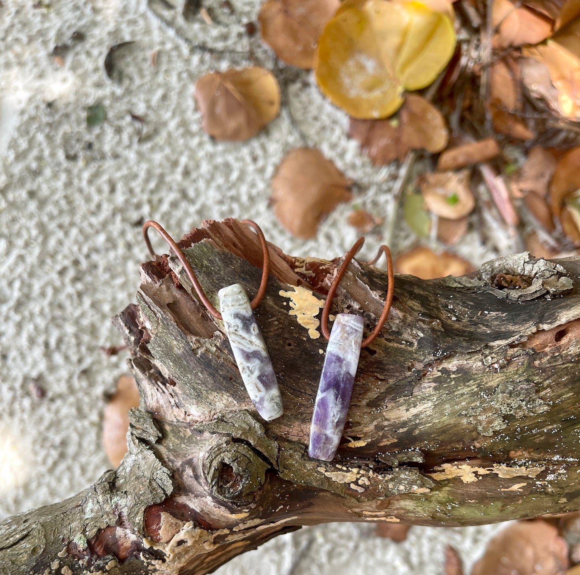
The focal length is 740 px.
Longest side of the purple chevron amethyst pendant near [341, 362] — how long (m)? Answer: Probably 0.061 m.
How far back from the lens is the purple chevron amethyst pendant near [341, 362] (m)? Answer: I'd estimate 0.200 m.
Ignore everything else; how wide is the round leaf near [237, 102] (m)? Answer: Somewhere near 0.033 m.
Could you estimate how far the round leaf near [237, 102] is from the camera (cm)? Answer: The camera is 29.7 cm from the round leaf near [237, 102].
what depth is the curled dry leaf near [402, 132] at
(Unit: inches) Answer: That's 11.9 in.
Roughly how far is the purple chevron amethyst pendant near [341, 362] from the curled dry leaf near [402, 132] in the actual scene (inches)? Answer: Somewhere around 5.3 in.
